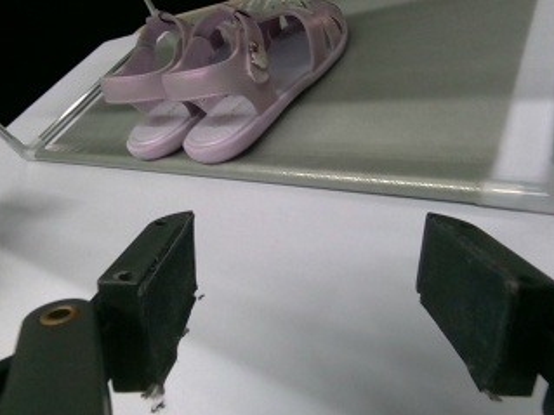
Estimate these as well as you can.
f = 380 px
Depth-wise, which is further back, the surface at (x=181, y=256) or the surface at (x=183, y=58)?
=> The surface at (x=183, y=58) is further.
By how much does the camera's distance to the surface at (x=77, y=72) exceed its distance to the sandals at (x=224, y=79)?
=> Depth difference is 13.7 inches.
